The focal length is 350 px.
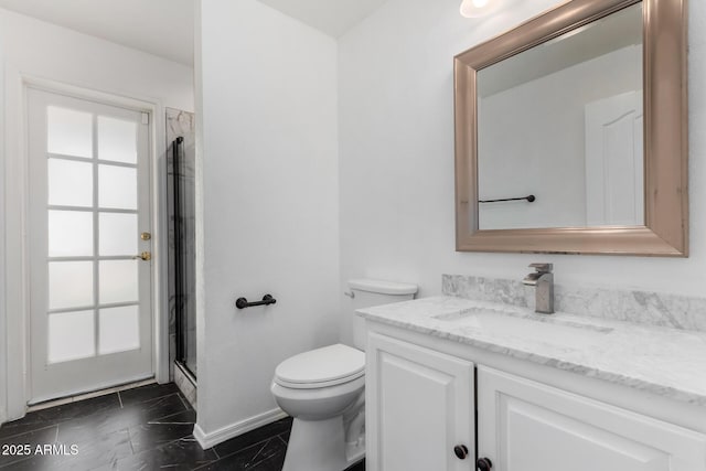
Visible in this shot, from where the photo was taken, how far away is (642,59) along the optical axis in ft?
3.46

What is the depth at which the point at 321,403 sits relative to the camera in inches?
55.2

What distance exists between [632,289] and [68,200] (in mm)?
3033

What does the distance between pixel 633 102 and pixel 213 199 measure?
1732 mm

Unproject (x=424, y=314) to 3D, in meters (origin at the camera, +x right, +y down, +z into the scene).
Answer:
(0.24, 0.27, 1.19)

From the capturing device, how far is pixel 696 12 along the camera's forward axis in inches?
38.3

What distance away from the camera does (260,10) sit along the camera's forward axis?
75.9 inches

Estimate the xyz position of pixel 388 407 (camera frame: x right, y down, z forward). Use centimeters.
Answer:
(12, 56, 113)

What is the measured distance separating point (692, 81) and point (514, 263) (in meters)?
0.74

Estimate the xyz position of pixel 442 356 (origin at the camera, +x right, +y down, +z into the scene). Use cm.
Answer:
(25, 34, 98)

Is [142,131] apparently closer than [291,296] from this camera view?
No

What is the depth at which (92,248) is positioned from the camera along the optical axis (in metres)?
2.38

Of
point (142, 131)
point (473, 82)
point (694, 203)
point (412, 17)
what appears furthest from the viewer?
point (142, 131)

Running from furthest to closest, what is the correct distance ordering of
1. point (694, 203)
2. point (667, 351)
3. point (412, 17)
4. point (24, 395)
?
1. point (24, 395)
2. point (412, 17)
3. point (694, 203)
4. point (667, 351)

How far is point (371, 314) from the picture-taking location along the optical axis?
1.19 m

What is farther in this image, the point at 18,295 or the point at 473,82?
the point at 18,295

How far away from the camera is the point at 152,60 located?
99.7 inches

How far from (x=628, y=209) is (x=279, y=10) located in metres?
1.99

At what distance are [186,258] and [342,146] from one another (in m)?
1.33

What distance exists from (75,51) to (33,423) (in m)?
2.28

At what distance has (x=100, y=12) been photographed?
2064mm

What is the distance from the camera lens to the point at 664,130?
100 cm

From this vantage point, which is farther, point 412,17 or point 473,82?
point 412,17
